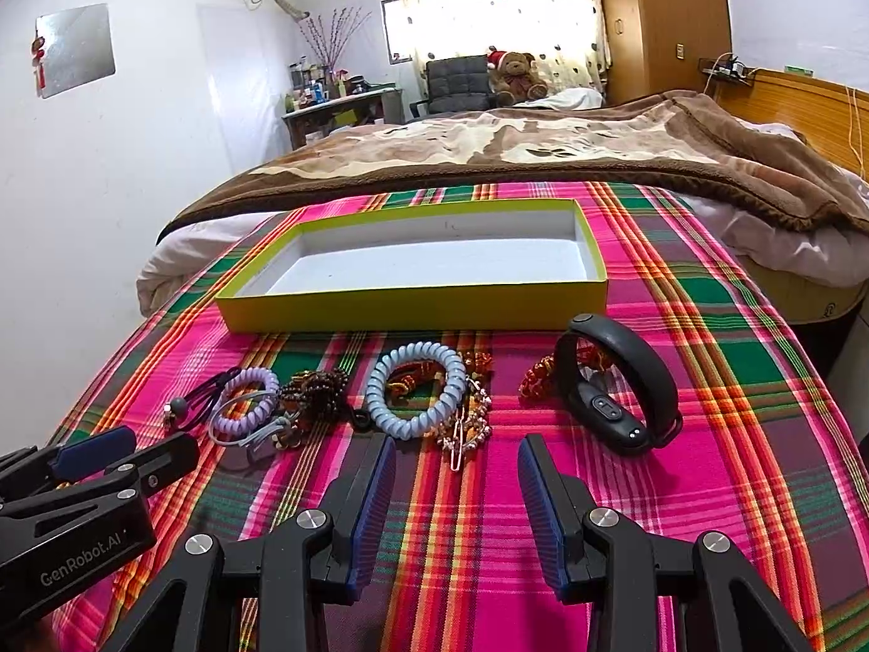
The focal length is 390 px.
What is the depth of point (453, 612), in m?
0.112
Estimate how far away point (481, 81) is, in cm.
206.6
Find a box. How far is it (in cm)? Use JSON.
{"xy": [520, 262], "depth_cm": 29.5}
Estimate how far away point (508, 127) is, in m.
1.187
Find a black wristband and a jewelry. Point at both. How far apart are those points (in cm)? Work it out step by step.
Black wristband: pixel (618, 429), depth ~ 15.6 cm
Jewelry: pixel (402, 429), depth ~ 17.3 cm
Difference across the image ~ 9.6 cm
Depth difference = 17.3 - 15.6 = 1.7 cm
Total distance = sqrt(difference across the image**2 + depth difference**2) = sqrt(9.6**2 + 1.7**2) = 9.7 cm
